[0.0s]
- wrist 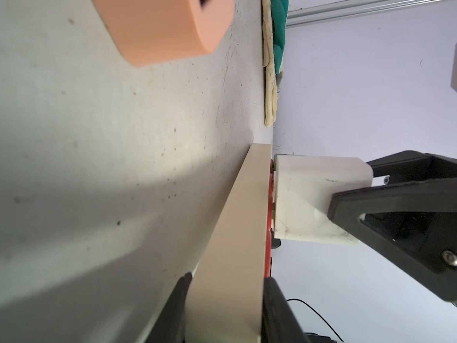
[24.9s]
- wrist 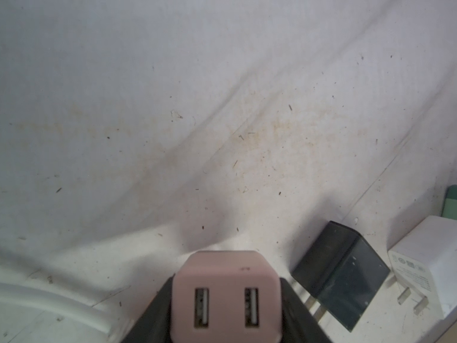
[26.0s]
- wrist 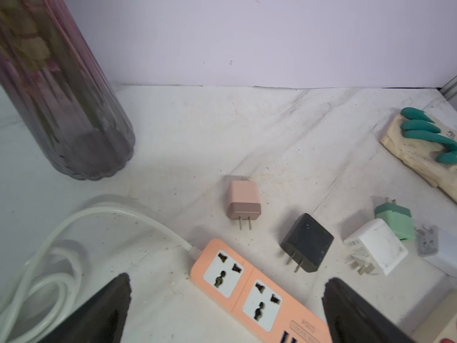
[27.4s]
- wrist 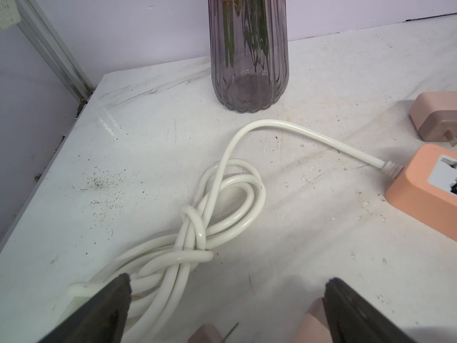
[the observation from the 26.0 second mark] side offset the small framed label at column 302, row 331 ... Right: 0.08 m.
